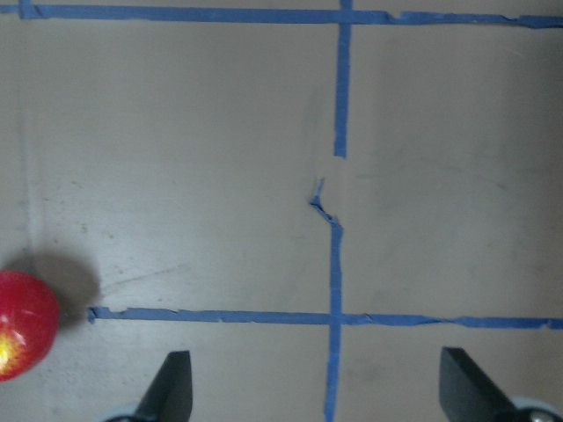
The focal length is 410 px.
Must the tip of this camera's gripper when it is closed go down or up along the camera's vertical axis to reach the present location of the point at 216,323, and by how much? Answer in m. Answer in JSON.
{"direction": "down", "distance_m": 0.038}

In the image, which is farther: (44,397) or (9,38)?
(44,397)

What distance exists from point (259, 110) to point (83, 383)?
28.0 centimetres

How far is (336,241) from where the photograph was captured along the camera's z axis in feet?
1.09

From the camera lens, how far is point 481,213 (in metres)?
0.33

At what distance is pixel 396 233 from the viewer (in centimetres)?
33.0

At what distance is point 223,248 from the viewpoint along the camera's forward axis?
33.3 cm

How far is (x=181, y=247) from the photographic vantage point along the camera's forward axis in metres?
0.33

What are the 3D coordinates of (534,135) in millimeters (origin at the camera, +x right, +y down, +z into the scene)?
(194, -57, 317)

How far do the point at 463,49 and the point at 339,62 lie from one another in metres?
0.09

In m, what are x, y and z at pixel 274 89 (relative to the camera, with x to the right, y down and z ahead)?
(-0.009, -0.092, 0.313)

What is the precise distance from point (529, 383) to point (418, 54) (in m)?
0.29

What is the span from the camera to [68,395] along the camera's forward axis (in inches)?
13.98

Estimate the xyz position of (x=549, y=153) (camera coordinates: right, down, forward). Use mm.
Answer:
(207, -43, 319)

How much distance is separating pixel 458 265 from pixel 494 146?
9.9 cm

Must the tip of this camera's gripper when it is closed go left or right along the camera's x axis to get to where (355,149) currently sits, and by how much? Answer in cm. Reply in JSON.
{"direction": "right", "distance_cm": 4.3}

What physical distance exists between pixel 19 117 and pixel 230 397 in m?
0.29

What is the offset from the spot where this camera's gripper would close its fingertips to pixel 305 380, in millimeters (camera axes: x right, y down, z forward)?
(5, 88, 190)

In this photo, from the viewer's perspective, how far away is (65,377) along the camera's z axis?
1.157 feet

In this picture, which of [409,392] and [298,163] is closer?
[298,163]

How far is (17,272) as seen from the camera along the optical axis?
31.5cm

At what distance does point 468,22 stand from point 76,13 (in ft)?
0.97

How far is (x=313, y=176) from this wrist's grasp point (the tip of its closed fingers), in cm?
18.5

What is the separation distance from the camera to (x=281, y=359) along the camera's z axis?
1.139 feet

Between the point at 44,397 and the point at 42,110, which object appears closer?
the point at 42,110
